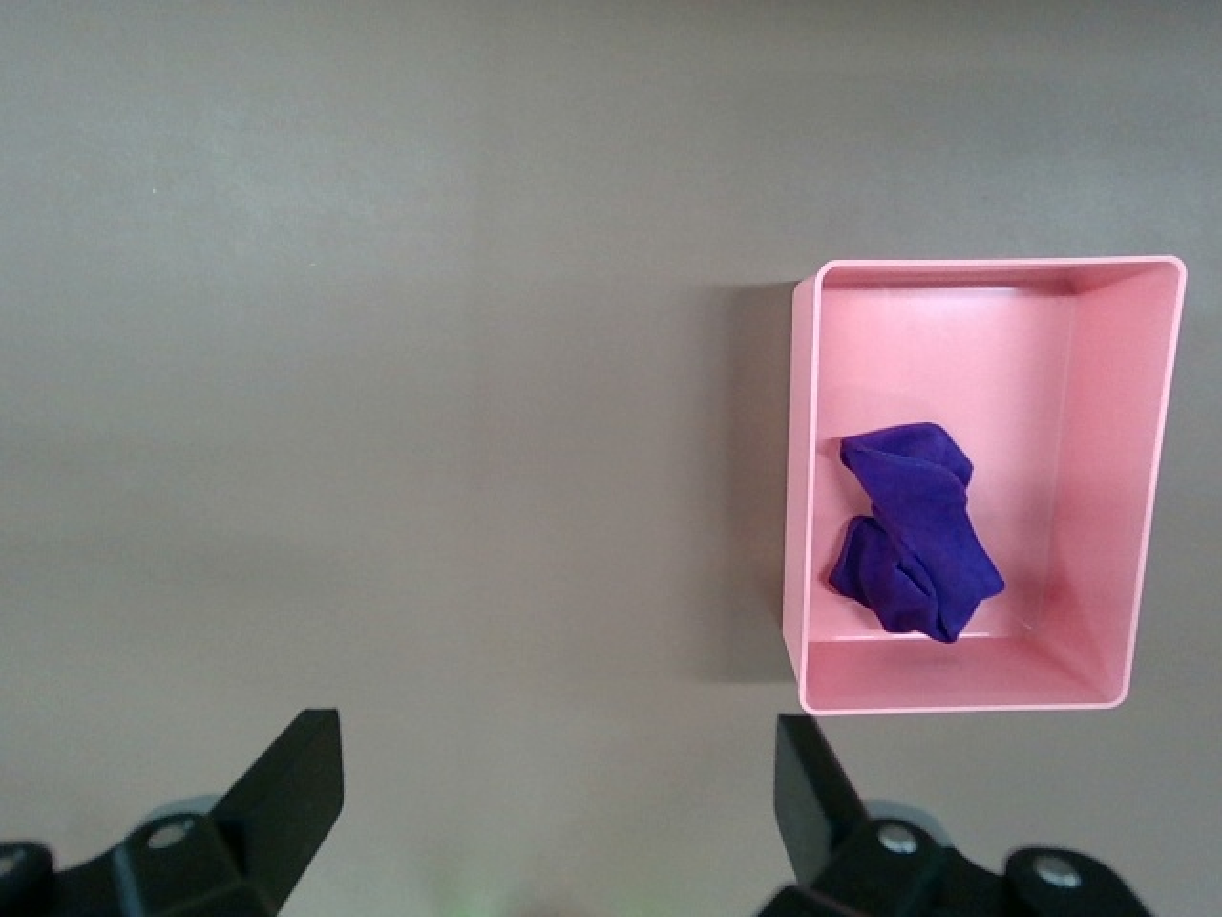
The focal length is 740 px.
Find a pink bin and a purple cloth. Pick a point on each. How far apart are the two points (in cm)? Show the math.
Pink bin: pixel (1041, 362), depth: about 57.9 cm
Purple cloth: pixel (913, 564), depth: about 56.3 cm
Offset across the image: about 19.1 cm
Depth offset = 57.9 - 56.3 = 1.6 cm
Straight-line distance = sqrt(offset across the image^2 + depth offset^2) = sqrt(19.1^2 + 1.6^2) = 19.2 cm
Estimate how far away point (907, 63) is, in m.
0.535
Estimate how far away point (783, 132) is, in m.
0.545
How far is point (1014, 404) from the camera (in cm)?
58.6
